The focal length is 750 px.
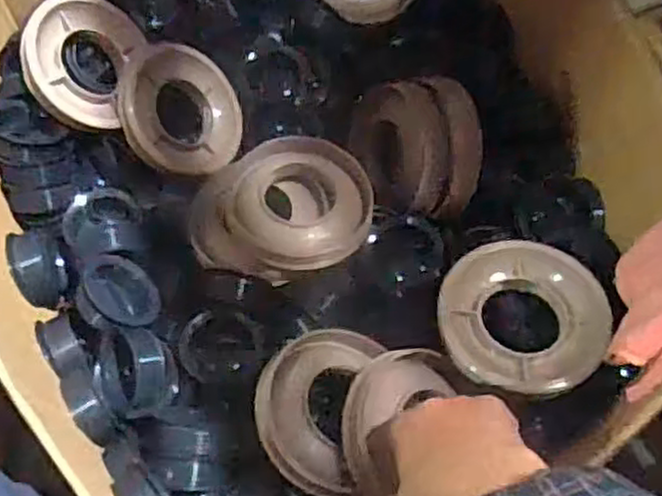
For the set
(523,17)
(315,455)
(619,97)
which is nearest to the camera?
(315,455)

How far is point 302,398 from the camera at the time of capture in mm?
546

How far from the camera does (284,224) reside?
2.152ft

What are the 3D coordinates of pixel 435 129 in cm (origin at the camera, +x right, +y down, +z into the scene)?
(8.9, -10.2, 65.2)

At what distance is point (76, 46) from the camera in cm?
69.6

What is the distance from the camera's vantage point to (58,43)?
666 mm

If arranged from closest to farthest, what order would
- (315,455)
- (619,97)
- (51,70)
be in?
(315,455)
(619,97)
(51,70)

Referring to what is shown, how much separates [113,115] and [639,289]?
0.471 meters

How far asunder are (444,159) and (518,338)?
0.163 meters

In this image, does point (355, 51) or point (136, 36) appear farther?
point (355, 51)

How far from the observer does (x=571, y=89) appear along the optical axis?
67.4 cm

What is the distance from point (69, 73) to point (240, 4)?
0.214m

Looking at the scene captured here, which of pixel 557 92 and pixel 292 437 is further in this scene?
pixel 557 92

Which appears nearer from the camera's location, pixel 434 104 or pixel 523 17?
pixel 434 104

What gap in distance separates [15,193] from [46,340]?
14.3 centimetres

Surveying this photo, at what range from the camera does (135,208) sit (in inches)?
25.89

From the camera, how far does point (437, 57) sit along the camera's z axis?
0.758m

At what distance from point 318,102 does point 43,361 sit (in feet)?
1.216

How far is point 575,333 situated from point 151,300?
341 mm

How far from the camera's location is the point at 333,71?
0.778 metres

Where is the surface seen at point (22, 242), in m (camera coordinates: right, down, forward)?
(-0.267, -0.005, 0.633)

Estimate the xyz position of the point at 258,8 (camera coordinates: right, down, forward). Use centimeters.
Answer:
(-7.8, -25.5, 80.0)

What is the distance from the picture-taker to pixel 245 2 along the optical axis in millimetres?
802
